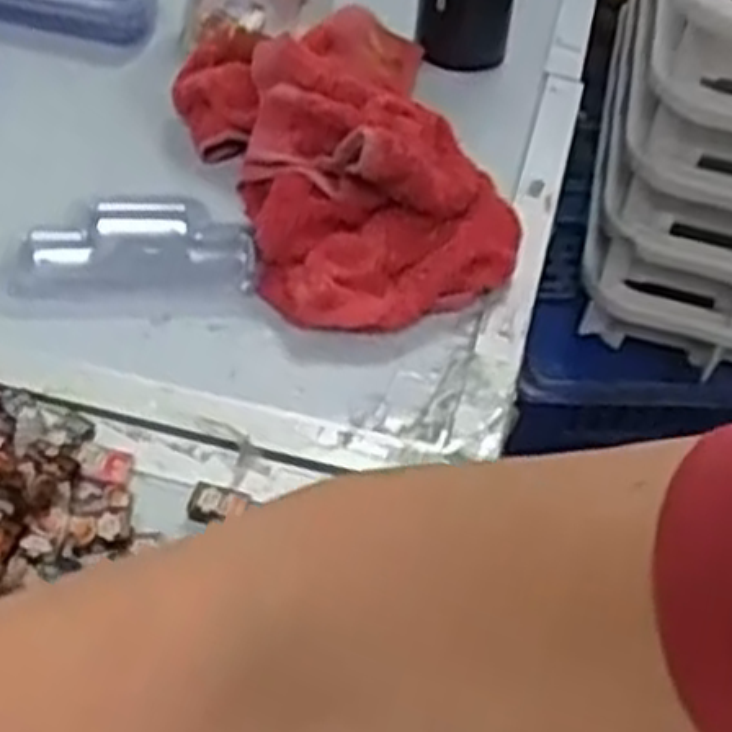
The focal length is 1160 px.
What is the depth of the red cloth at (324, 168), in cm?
65.3
